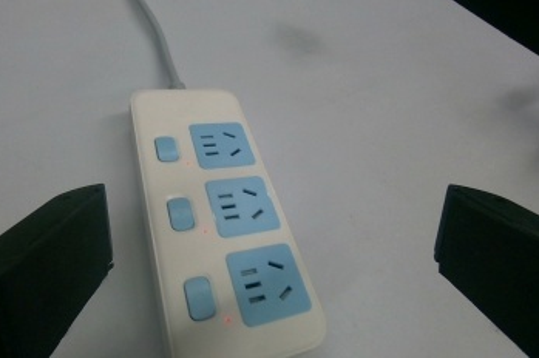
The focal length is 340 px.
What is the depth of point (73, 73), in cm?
24.6
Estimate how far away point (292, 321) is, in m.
0.154
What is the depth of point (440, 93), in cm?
36.4
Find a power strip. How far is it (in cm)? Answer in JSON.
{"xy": [241, 309], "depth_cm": 15.2}
